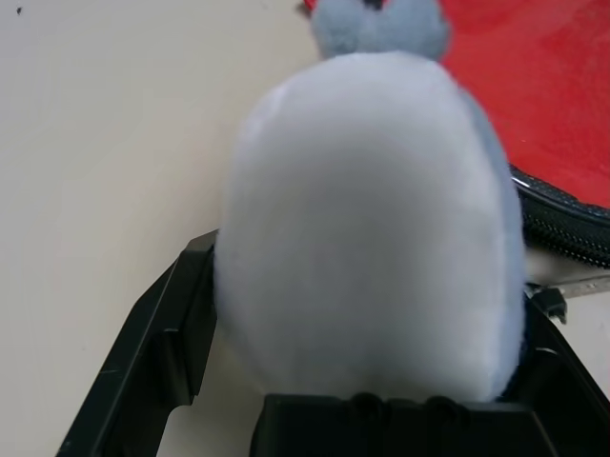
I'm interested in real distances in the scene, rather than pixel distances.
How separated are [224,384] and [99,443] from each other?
0.249 feet

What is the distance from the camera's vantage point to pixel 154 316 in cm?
8.1

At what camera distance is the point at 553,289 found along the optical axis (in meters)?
0.129

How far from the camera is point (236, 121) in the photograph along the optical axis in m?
0.157

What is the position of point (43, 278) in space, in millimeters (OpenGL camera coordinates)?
(-102, -19, -145)

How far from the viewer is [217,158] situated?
153 millimetres

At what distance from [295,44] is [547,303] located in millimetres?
143

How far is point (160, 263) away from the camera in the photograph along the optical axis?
0.465 ft

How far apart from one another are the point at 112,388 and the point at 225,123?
0.118 m

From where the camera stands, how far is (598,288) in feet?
0.427

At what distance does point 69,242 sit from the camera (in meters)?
0.148

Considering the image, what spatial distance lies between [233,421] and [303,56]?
0.147 meters

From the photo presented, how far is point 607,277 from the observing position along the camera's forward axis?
13.0 cm

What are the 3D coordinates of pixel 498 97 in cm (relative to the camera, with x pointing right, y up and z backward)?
(7.7, 5.3, -14.9)

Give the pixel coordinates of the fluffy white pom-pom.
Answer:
(372,219)
